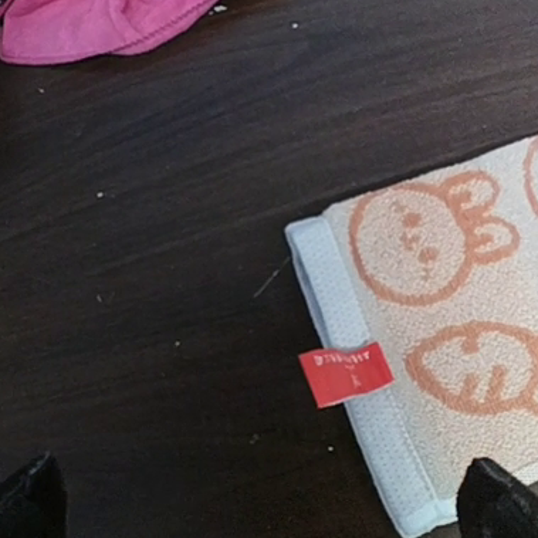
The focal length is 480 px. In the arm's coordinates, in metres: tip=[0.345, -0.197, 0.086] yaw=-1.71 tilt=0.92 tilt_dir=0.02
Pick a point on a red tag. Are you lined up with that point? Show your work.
Red tag: at (339, 376)
Where the gripper would land if lowered vertically: (301, 485)
Gap right in the picture ≈ 0.015 m
Gap up in the picture ≈ 0.037 m
Picture right, in the arm's axes = (cos(yaw), sin(yaw)) = (cos(-1.71), sin(-1.71)) = (-0.139, -0.990)
Picture up, in the arm's axes = (-sin(yaw), cos(yaw)) = (0.990, -0.139)
Move = gap right · picture right + gap up · picture up = 0.015 · (-0.139, -0.990) + 0.037 · (0.990, -0.139) = (0.035, -0.020) m
Goal = tip + move = (0.345, -0.197) + (0.035, -0.020) = (0.380, -0.217) m
Distance to move = √(0.035² + (-0.020)²) = 0.040 m
Lined up (within 0.02 m)? 0.040 ≥ 0.02, so no
